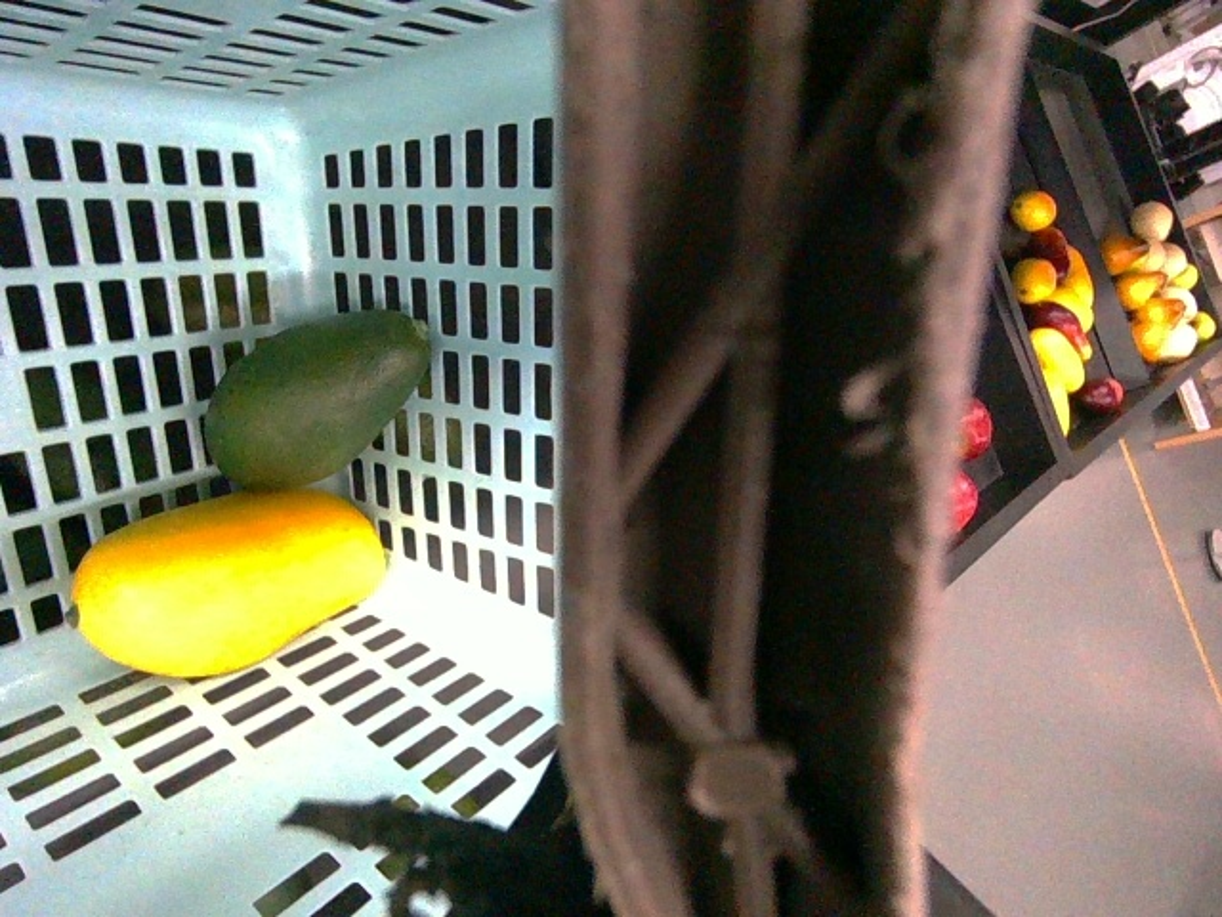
[request] camera frame is x right, y up, z backward. where is the avocado, in millimeters?
[reply] (-104, 26, -270)
[request] What are the coordinates, in millimeters, of the mango in a camera-centered frame with axes x right, y up, z backward?
[reply] (-132, -38, -263)
